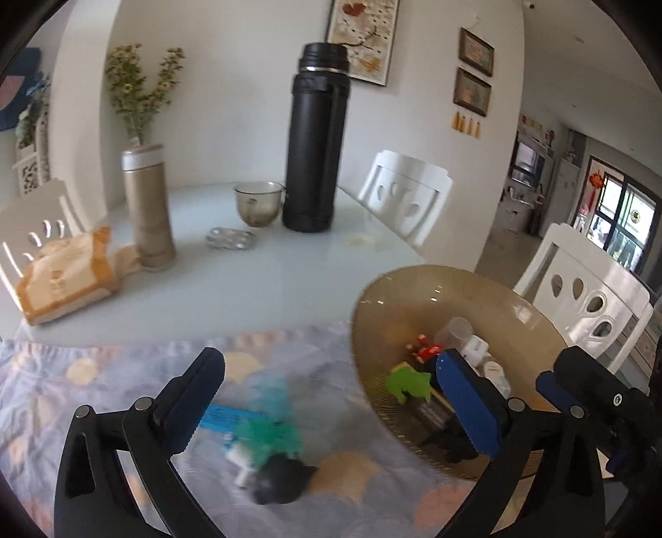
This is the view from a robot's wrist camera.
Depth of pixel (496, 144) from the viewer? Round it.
Seen from the camera, pixel (496, 144) lies at a depth of 107 centimetres.
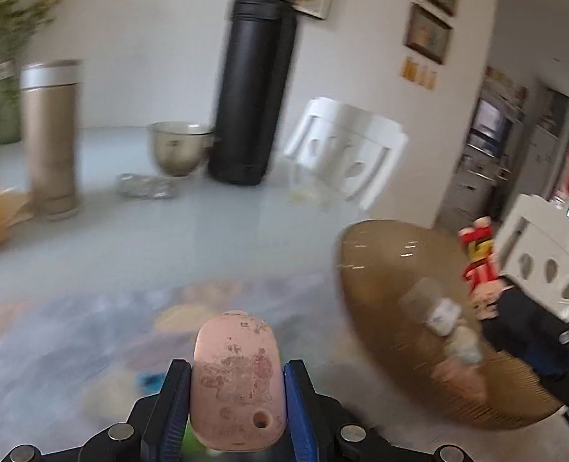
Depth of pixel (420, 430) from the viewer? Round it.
Seen from the camera, pixel (420, 430) lies at a depth of 21 centimetres.
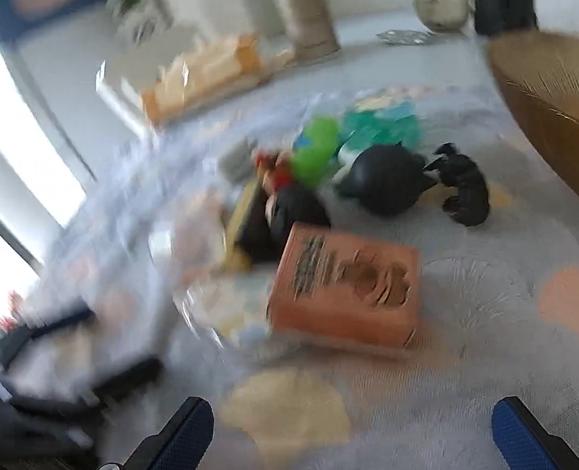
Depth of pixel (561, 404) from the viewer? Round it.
Seen from the camera, pixel (561, 404) lies at a depth of 8 centimetres.
